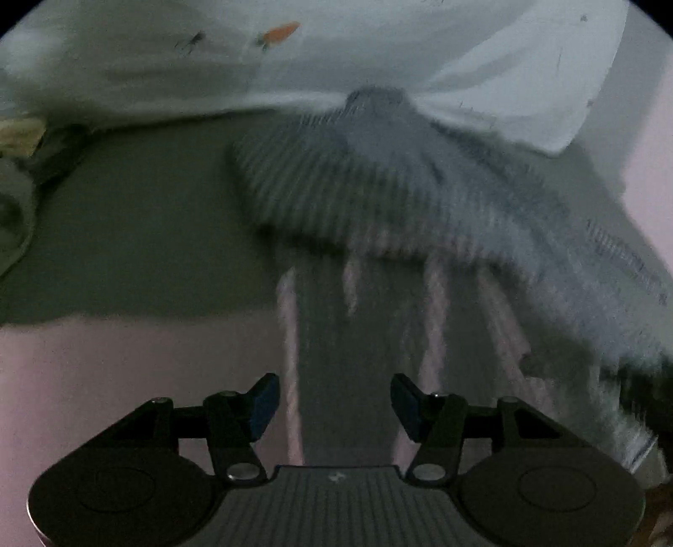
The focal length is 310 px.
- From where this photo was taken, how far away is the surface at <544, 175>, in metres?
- 0.507 m.
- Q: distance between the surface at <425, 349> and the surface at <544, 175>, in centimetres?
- 54.7 cm.
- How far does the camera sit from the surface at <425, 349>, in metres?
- 0.234 m.
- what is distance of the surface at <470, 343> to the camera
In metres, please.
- 0.245 m.
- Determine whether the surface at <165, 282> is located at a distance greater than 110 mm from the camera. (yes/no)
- Yes.
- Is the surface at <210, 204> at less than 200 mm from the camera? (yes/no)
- No.
